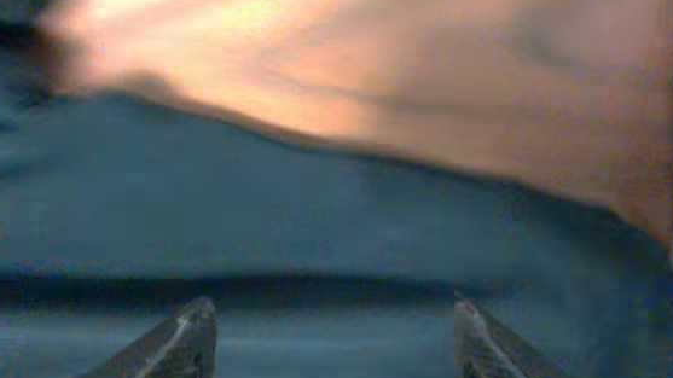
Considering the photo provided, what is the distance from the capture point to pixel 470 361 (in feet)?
0.274

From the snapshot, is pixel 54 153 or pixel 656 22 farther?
pixel 54 153

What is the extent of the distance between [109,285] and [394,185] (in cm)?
15.8

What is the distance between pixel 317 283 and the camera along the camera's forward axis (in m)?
0.191

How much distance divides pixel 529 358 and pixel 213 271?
16.3cm

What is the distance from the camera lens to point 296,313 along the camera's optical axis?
192mm

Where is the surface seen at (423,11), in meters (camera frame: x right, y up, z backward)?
(0.042, 0.086, -0.188)

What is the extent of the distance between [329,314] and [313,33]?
5.48 inches

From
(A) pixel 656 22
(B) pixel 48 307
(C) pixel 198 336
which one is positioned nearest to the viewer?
(C) pixel 198 336

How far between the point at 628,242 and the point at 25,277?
11.94 inches

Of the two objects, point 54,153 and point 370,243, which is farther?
point 54,153

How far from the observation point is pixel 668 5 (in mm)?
173

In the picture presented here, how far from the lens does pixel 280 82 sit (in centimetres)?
19.7

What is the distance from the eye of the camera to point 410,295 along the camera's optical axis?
185 mm

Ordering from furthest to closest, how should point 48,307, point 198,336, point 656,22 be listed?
point 48,307 > point 656,22 > point 198,336

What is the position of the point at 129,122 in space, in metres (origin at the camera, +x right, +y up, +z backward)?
(-0.110, 0.036, -0.207)

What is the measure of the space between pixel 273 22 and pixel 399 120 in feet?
0.268

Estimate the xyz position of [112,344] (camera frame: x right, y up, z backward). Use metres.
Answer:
(-0.117, -0.082, -0.204)

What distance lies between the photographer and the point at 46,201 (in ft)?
0.698

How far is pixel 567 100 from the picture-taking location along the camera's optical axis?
0.178 metres

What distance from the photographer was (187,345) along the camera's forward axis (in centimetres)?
7.7

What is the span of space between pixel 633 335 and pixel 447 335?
79 millimetres

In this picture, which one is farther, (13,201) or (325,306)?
(13,201)
